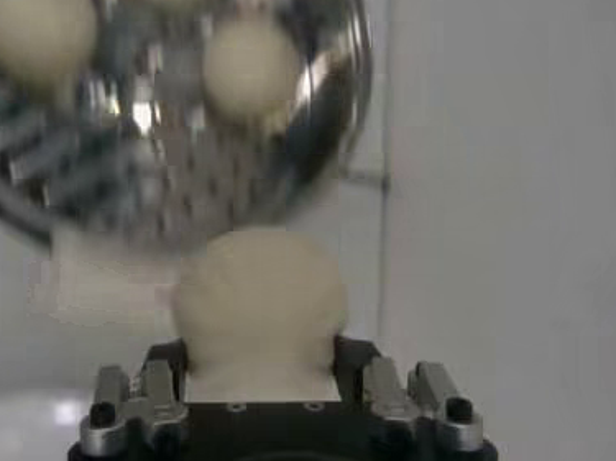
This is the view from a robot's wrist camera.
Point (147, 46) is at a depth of 37 cm.
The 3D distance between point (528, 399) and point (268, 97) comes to 33 cm.
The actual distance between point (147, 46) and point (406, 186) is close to 36 cm.
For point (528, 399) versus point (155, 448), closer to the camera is point (155, 448).
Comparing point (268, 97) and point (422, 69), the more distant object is point (422, 69).
